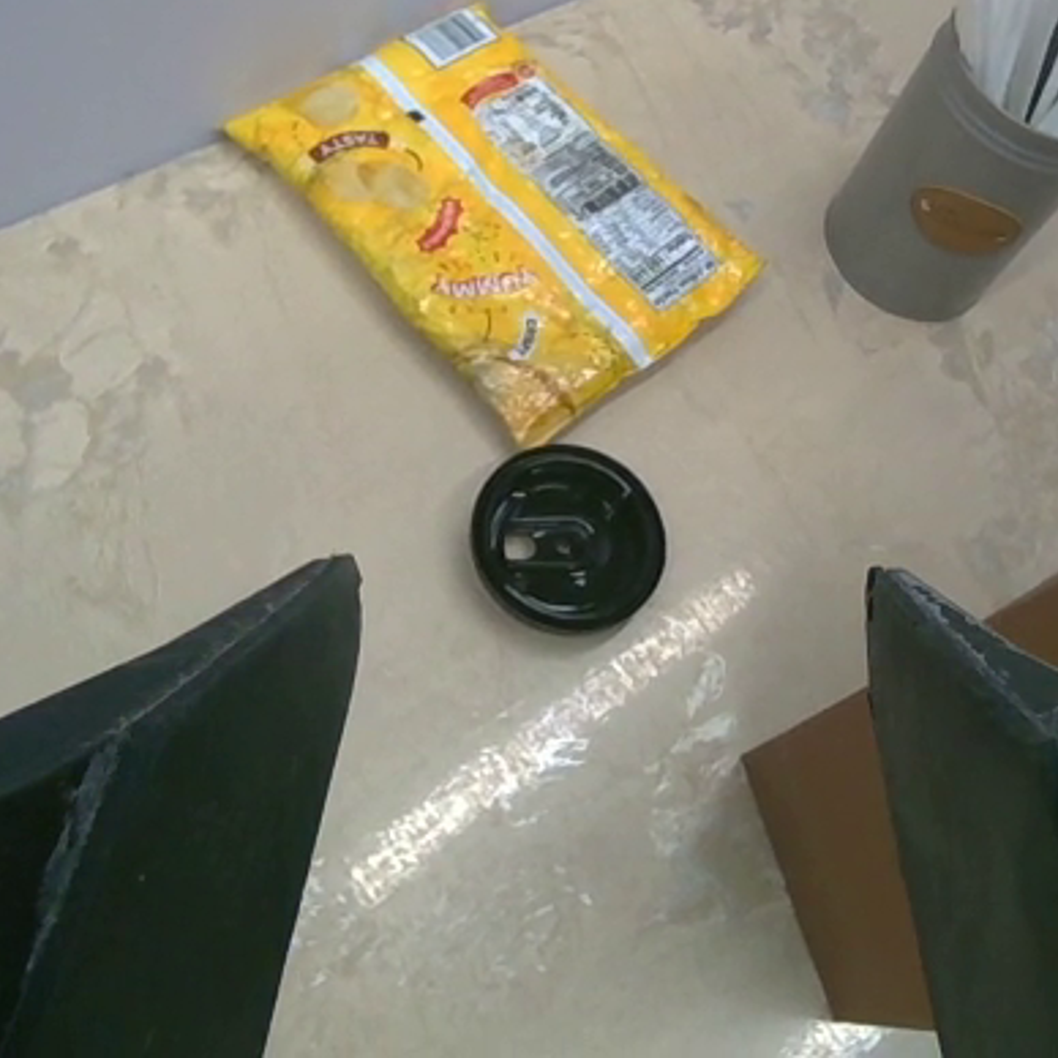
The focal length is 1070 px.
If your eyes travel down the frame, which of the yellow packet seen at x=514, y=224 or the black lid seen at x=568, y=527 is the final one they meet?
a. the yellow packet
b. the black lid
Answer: b
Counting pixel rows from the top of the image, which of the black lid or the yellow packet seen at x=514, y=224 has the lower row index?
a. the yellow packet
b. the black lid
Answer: a
